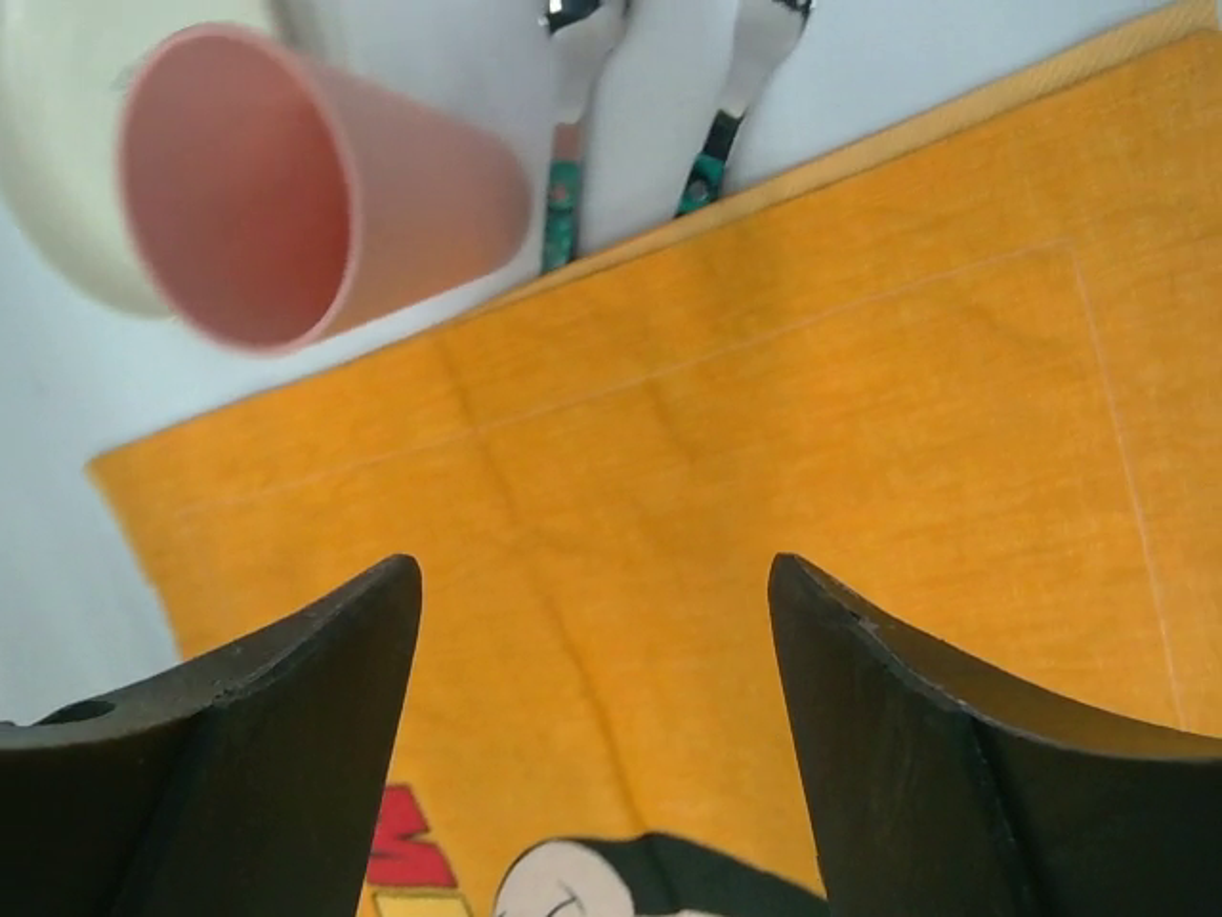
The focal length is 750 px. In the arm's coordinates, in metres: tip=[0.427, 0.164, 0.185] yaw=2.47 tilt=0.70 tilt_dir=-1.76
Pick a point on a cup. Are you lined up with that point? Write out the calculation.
Cup: pixel (302, 201)
Where the gripper would land if it went straight down: (746, 414)
Gap right in the image ≈ -0.146 m
Gap up in the image ≈ 0.078 m
Image right, in the arm's axes = (cos(yaw), sin(yaw)) = (cos(2.47), sin(2.47)) = (-0.783, 0.622)
Image up, in the arm's axes = (-sin(yaw), cos(yaw)) = (-0.622, -0.783)
Move = gap right × image right + gap up × image up = -0.146 × (-0.783, 0.622) + 0.078 × (-0.622, -0.783) = (0.066, -0.152) m
New position = tip + move = (0.427, 0.164) + (0.066, -0.152) = (0.493, 0.012) m
Length of the move = √(0.066² + (-0.152)²) = 0.166 m
Lined up (within 0.02 m)? 0.166 ≥ 0.02, so no
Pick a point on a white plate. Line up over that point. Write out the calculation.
White plate: pixel (69, 52)
Where the gripper would land if it went straight down: (746, 414)
Gap right in the image ≈ -0.340 m
Gap up in the image ≈ 0.156 m
Image right, in the arm's axes = (cos(yaw), sin(yaw)) = (cos(2.47), sin(2.47)) = (-0.783, 0.622)
Image up, in the arm's axes = (-sin(yaw), cos(yaw)) = (-0.622, -0.783)
Move = gap right × image right + gap up × image up = -0.340 × (-0.783, 0.622) + 0.156 × (-0.622, -0.783) = (0.169, -0.334) m
New position = tip + move = (0.427, 0.164) + (0.169, -0.334) = (0.596, -0.170) m
Length of the move = √(0.169² + (-0.334)²) = 0.374 m
Lined up to begin with (within 0.02 m)? 0.374 ≥ 0.02, so no
